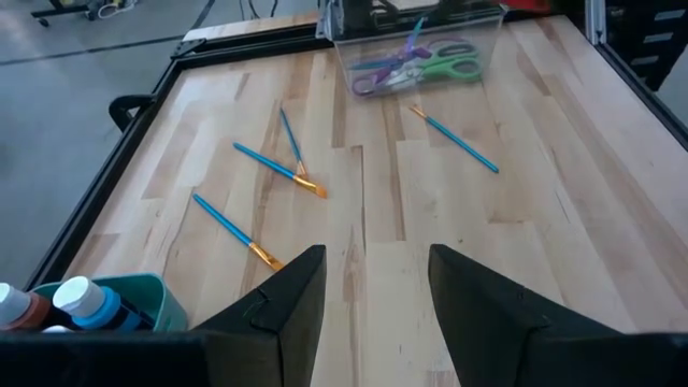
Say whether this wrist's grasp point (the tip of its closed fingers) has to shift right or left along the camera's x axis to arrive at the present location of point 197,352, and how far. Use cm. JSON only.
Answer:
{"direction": "left", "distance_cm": 2.5}

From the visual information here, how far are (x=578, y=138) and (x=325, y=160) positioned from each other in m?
0.317

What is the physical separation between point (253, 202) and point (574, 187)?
1.223ft

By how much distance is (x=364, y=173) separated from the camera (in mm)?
440

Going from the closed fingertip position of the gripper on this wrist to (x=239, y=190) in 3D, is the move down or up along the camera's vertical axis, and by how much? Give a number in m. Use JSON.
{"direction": "up", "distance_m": 0.027}

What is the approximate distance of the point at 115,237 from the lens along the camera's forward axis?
0.435 metres

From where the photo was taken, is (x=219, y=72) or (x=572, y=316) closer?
(x=572, y=316)

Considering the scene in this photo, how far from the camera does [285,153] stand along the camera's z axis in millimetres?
488

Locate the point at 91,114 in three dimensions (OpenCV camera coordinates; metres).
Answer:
(-1.763, -0.569, 2.382)

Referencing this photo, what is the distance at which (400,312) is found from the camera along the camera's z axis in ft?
1.059

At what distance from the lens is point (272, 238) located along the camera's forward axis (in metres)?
0.399

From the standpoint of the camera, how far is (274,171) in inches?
18.44

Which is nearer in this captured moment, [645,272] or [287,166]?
[645,272]

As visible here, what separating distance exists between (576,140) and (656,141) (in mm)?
82

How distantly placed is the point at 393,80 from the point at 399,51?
0.149 feet

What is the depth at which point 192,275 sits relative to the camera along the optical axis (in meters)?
0.382

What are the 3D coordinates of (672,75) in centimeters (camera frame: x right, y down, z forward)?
(66.8, -24.8, 70.8)

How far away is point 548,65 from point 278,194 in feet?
1.466

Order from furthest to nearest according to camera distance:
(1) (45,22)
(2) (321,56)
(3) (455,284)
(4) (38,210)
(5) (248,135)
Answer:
(1) (45,22), (4) (38,210), (2) (321,56), (5) (248,135), (3) (455,284)

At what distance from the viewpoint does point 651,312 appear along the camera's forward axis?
289 mm

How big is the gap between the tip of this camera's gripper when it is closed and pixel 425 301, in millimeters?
239

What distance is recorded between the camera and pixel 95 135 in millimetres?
2210

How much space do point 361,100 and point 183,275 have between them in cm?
35.0

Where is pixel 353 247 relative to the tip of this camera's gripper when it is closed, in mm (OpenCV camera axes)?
(-3, 36, 265)

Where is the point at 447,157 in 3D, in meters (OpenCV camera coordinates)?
(0.126, -0.049, 0.436)

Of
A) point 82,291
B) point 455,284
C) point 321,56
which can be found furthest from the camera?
point 321,56

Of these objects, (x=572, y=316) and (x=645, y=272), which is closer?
(x=572, y=316)
